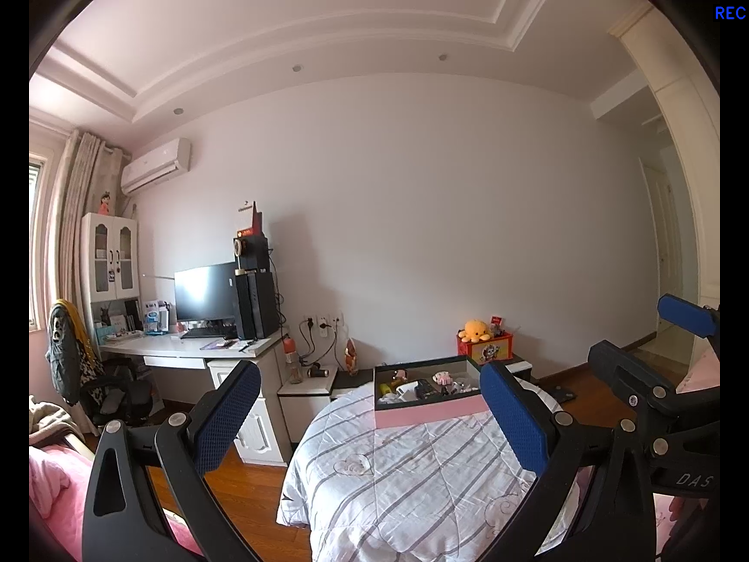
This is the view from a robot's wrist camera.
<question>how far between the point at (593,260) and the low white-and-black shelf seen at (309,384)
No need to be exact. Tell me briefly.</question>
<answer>Around 8 feet, point to point.</answer>
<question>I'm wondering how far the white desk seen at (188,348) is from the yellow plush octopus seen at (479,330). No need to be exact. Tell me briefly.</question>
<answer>roughly 6 feet</answer>
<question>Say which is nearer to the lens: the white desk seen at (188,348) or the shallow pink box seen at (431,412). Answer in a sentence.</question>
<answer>Pretty sure it's the shallow pink box.</answer>
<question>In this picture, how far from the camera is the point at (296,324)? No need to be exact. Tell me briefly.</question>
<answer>About 5 feet from the camera.</answer>
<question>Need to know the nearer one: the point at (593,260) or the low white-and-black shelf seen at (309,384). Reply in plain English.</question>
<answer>The low white-and-black shelf seen at (309,384), by the look of it.</answer>
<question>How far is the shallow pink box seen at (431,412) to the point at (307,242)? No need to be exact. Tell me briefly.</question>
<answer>Somewhere around 4 feet.</answer>
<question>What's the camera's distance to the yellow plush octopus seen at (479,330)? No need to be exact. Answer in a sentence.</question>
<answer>The depth is 5 feet.</answer>
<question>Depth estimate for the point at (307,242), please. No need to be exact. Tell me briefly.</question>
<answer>Somewhere near 5 feet.</answer>
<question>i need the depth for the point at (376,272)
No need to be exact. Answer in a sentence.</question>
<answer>It's about 5 feet away.</answer>
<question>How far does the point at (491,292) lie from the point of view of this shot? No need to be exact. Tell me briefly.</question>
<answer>Maybe 5 feet.</answer>
